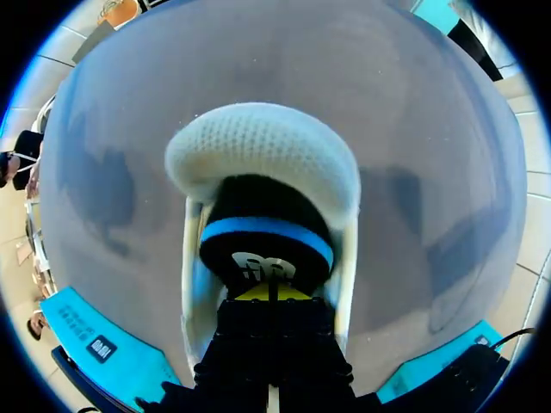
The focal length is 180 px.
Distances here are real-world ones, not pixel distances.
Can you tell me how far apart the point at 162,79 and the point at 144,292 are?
26.0cm

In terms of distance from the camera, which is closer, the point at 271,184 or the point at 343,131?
the point at 271,184

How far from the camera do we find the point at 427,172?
135mm

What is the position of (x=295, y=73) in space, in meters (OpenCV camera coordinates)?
(0.020, -0.126, 0.132)

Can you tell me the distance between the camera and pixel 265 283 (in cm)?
9.3

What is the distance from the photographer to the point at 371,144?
0.448 ft

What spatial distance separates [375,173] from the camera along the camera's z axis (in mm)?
139

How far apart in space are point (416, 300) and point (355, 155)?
19.1cm

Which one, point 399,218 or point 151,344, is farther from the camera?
point 151,344

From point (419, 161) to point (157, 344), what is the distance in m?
0.430

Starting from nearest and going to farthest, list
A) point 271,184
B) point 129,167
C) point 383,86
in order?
point 271,184
point 383,86
point 129,167

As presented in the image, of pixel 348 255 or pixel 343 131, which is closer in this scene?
pixel 348 255

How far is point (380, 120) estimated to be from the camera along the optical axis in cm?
13.2

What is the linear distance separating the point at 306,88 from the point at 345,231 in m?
0.128

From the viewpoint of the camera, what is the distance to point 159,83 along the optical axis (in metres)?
0.138

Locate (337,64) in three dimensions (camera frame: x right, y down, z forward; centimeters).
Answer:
(6.2, -14.4, 12.7)

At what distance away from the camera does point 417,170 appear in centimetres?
13.5

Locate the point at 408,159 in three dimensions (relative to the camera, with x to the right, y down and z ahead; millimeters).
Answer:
(129, -49, 135)

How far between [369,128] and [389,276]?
14.5 cm

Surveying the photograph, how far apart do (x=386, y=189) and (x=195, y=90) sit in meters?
0.203

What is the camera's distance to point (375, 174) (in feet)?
0.458

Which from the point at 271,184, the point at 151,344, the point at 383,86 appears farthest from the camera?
the point at 151,344

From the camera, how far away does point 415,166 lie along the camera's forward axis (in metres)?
0.135
